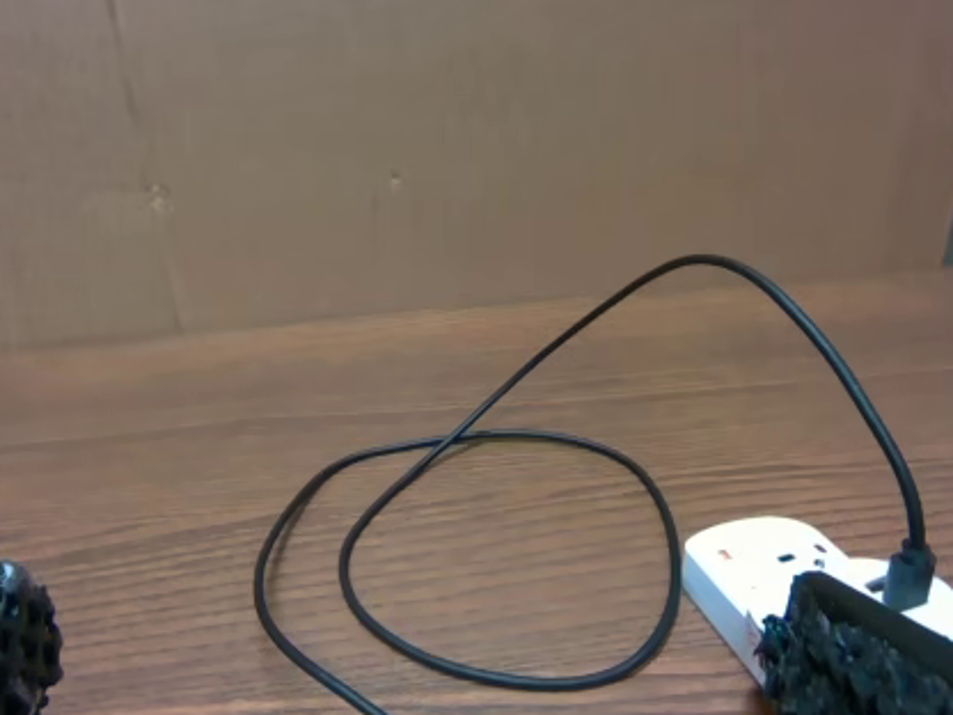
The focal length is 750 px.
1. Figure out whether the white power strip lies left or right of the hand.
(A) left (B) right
B
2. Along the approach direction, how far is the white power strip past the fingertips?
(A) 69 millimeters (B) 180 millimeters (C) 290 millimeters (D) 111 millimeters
B
